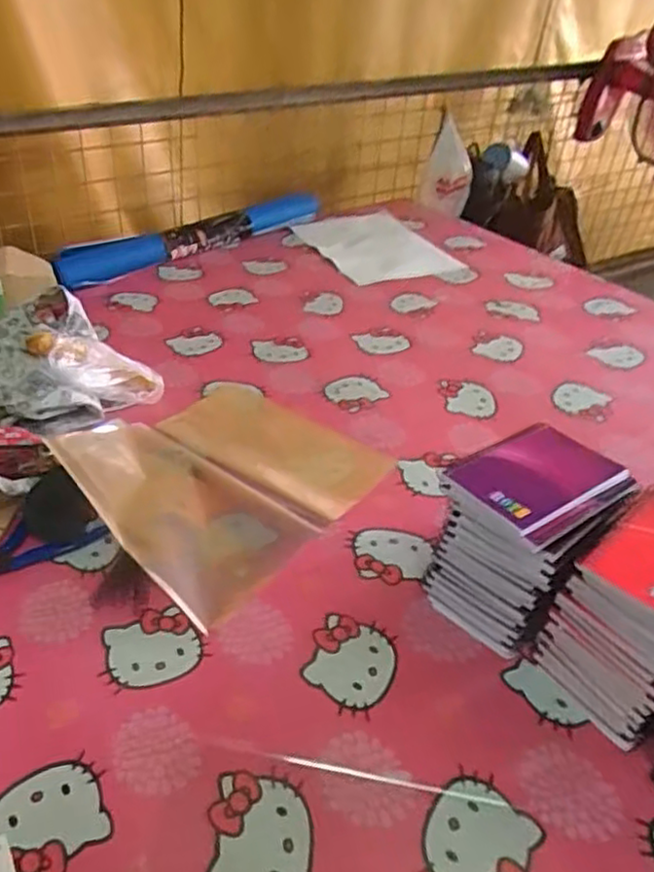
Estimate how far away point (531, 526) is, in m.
0.532
